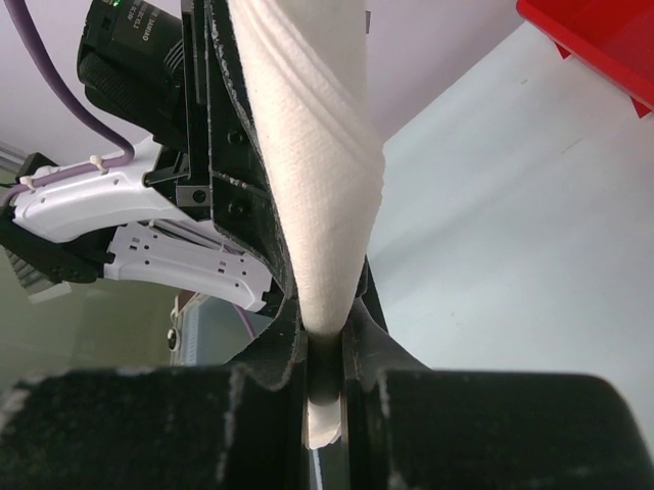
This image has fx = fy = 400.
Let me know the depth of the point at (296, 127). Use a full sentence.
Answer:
Measured from the camera, the point at (296, 127) is 2.9 inches away.
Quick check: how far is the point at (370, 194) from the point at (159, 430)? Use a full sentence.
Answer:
The point at (159, 430) lies at a distance from the point at (370, 194) of about 2.4 inches.
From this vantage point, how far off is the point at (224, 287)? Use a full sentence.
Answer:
The camera sees the point at (224, 287) at a depth of 20.1 inches.
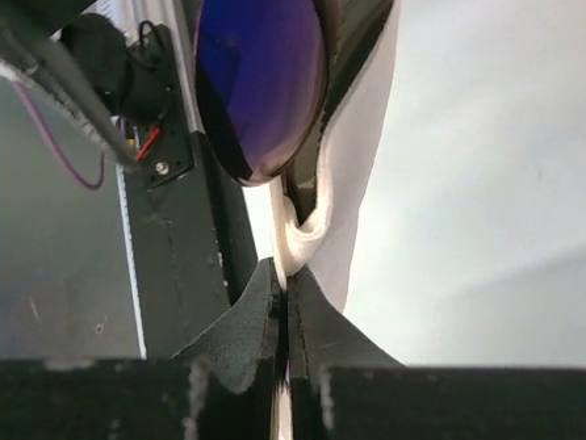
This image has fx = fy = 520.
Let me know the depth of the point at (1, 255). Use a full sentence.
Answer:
Measured from the camera, the point at (1, 255) is 28.9 inches away.
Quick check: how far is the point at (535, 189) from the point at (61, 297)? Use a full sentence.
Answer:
The point at (61, 297) lies at a distance from the point at (535, 189) of about 21.8 inches.
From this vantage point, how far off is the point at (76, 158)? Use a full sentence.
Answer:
The camera sees the point at (76, 158) at a depth of 26.6 inches.
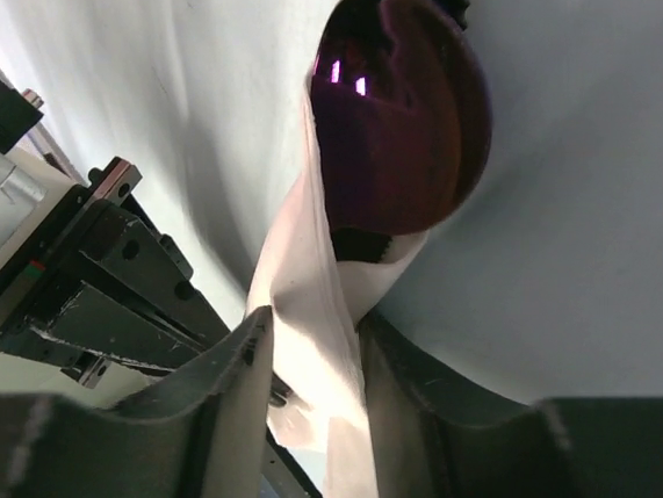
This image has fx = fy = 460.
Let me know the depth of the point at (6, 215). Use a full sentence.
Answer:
Measured from the camera, the point at (6, 215) is 4.3 inches away.
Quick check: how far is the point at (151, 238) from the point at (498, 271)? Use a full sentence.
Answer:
The point at (498, 271) lies at a distance from the point at (151, 238) of about 5.1 inches.
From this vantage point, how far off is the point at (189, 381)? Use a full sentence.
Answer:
The camera sees the point at (189, 381) at a depth of 3.3 inches.
